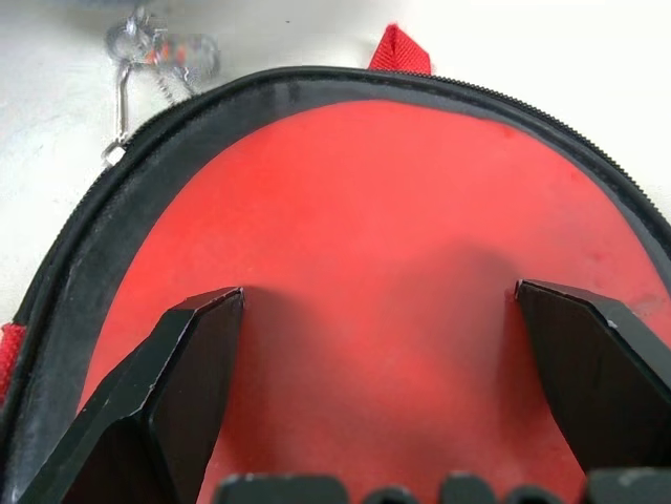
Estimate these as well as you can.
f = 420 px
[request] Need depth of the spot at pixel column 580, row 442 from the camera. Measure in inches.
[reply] 3 in
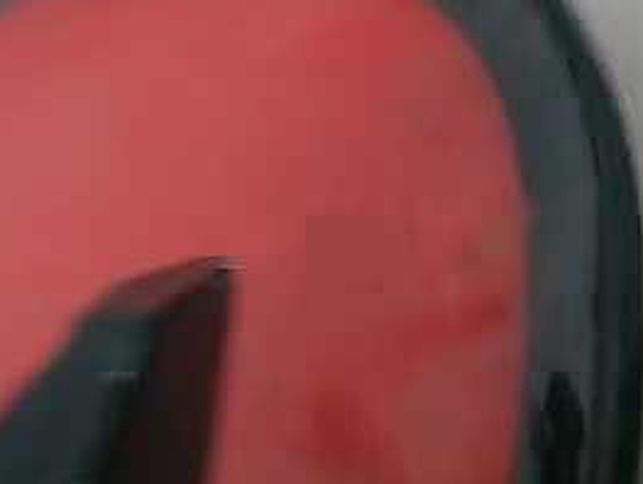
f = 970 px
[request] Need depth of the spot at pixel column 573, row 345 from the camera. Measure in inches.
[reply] 4 in
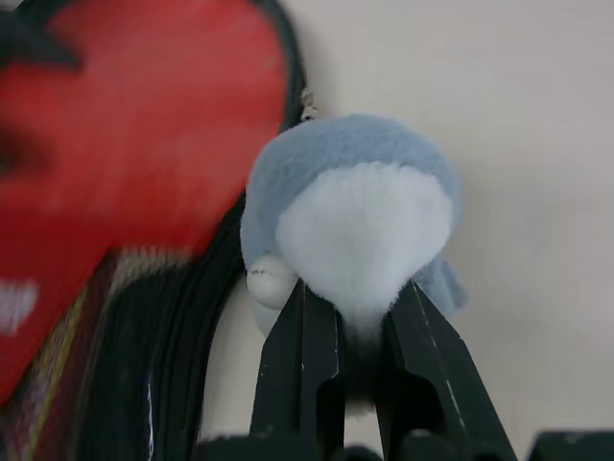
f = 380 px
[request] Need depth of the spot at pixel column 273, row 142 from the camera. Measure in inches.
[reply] 4 in
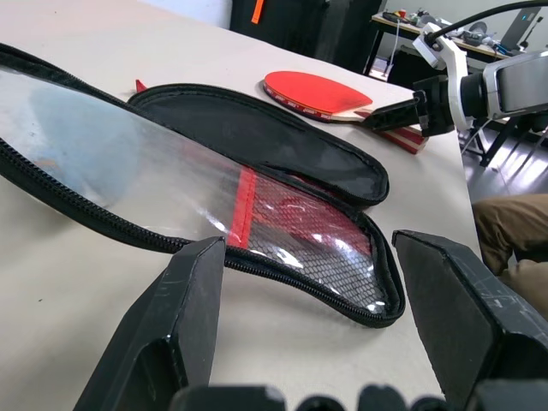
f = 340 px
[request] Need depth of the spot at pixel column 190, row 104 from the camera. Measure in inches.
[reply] 14 in
